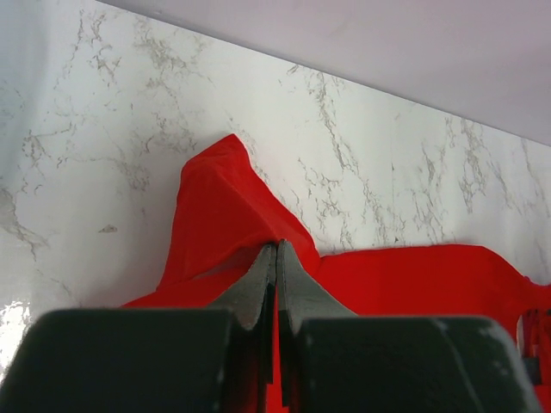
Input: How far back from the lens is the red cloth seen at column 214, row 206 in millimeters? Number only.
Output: 230
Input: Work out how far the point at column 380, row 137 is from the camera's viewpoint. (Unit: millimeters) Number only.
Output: 390
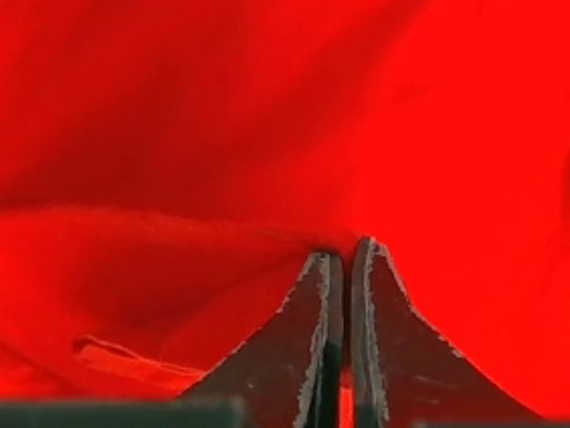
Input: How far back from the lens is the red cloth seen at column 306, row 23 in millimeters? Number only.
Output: 307
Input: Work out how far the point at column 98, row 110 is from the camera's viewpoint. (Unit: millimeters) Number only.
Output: 284
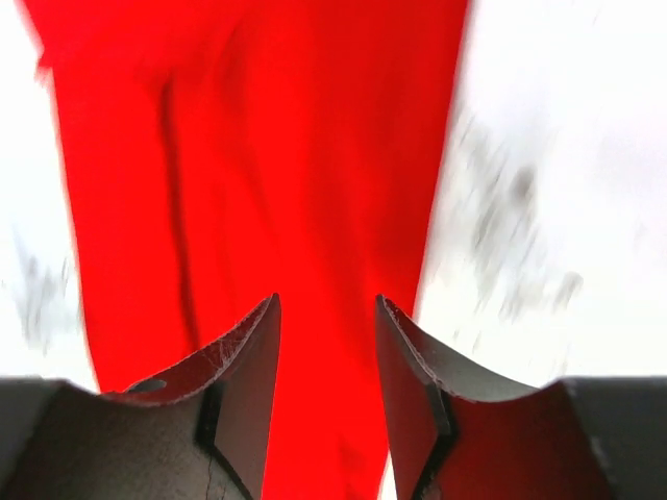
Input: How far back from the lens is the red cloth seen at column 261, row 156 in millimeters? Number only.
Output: 202
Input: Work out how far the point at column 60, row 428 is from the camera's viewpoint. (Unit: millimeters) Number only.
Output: 35
